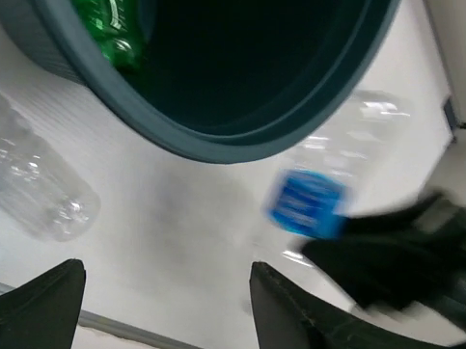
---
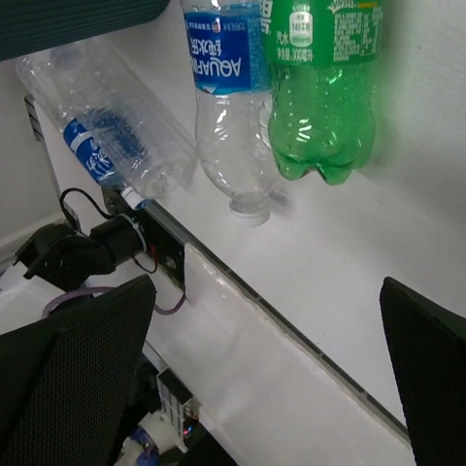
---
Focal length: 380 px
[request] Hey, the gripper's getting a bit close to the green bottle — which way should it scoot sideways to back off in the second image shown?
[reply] left
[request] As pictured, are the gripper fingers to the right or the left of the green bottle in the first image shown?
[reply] right
